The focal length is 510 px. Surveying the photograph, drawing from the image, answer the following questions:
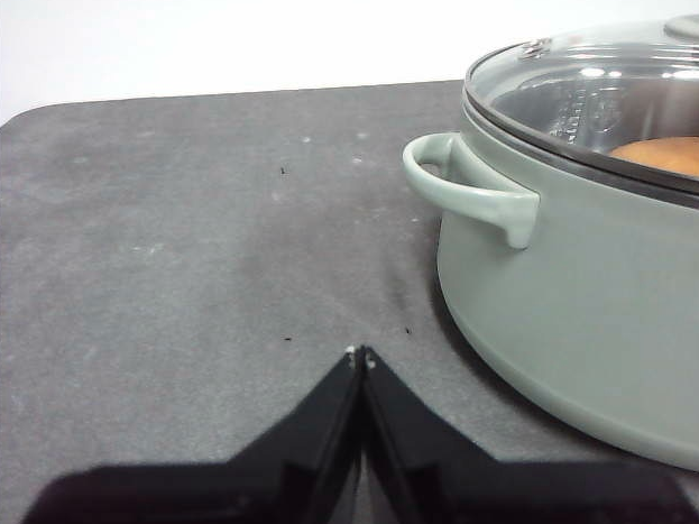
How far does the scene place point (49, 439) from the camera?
25.6 cm

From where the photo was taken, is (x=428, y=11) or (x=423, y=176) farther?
(x=428, y=11)

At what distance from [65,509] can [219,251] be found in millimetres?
345

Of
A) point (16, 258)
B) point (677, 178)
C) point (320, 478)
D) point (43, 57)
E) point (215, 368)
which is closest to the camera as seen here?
point (320, 478)

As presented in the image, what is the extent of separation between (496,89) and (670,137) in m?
0.136

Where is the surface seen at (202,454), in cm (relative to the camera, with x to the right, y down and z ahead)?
(-7.0, 9.2, 24.5)

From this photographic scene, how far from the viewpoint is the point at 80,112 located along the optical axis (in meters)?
0.675

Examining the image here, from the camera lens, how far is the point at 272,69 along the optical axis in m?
0.712

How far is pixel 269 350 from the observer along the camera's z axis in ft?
0.986

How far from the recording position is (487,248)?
0.744ft

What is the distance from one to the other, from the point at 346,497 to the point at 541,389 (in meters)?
0.157

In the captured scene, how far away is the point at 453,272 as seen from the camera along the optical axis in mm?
269

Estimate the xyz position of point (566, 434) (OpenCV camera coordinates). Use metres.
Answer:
(0.105, 0.084, 0.245)

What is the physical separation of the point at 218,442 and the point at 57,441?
0.080 m

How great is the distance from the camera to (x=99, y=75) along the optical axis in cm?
69.3

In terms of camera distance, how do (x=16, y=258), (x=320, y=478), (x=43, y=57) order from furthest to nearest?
(x=43, y=57) > (x=16, y=258) > (x=320, y=478)

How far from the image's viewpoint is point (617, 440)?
217mm

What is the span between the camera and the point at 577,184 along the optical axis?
18.0 centimetres

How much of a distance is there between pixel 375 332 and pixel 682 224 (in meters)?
0.183

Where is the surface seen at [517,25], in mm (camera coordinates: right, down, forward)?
(239, -336, 722)

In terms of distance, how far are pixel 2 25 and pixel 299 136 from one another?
16.44 inches

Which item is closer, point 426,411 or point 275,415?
point 426,411

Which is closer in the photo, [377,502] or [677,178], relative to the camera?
[377,502]
